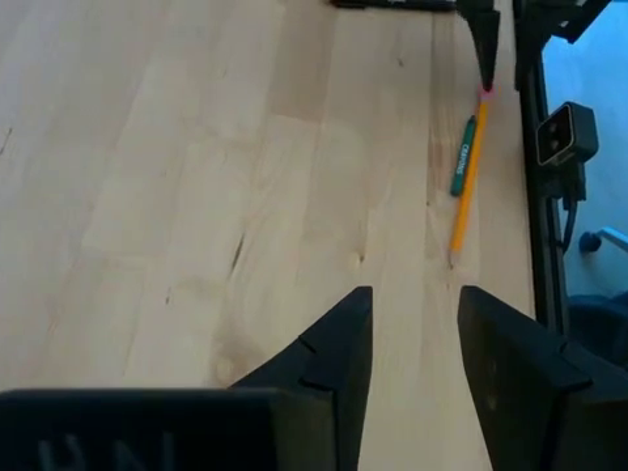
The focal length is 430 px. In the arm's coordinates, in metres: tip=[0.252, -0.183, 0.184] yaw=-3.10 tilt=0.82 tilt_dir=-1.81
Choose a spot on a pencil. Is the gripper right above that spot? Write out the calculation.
Pencil: pixel (458, 236)
Spot straight below the gripper: (310, 387)
Gap right in the picture ≈ 0.111 m
Gap up in the picture ≈ 0.118 m
Picture right, in the arm's axes = (cos(yaw), sin(yaw)) = (cos(-3.10), sin(-3.10)) = (-0.999, -0.042)
Picture up, in the arm's axes = (-sin(yaw), cos(yaw)) = (0.042, -0.999)
Move = gap right × picture right + gap up × picture up = 0.111 × (-0.999, -0.042) + 0.118 × (0.042, -0.999) = (-0.106, -0.123) m
New position = tip + move = (0.252, -0.183) + (-0.106, -0.123) = (0.146, -0.306) m
Length of the move = √((-0.106)² + (-0.123)²) = 0.162 m
Lined up (within 0.02 m)? 0.162 ≥ 0.02, so no
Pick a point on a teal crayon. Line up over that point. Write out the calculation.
Teal crayon: pixel (458, 181)
Spot straight below the gripper: (310, 387)
Gap right in the picture ≈ 0.114 m
Gap up in the picture ≈ 0.169 m
Picture right, in the arm's axes = (cos(yaw), sin(yaw)) = (cos(-3.10), sin(-3.10)) = (-0.999, -0.042)
Picture up, in the arm's axes = (-sin(yaw), cos(yaw)) = (0.042, -0.999)
Move = gap right × picture right + gap up × picture up = 0.114 × (-0.999, -0.042) + 0.169 × (0.042, -0.999) = (-0.107, -0.174) m
New position = tip + move = (0.252, -0.183) + (-0.107, -0.174) = (0.145, -0.357) m
Length of the move = √((-0.107)² + (-0.174)²) = 0.204 m
Lined up to begin with (within 0.02 m)? 0.204 ≥ 0.02, so no
